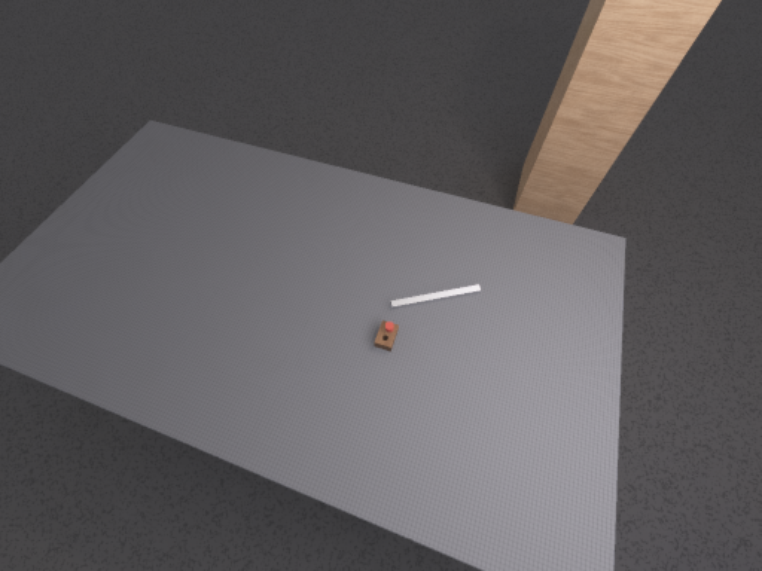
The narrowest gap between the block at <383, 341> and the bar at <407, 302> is 51 mm.
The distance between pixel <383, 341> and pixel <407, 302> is 131 mm.
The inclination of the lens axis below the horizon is 59 degrees.
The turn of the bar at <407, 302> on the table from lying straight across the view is 12 degrees.
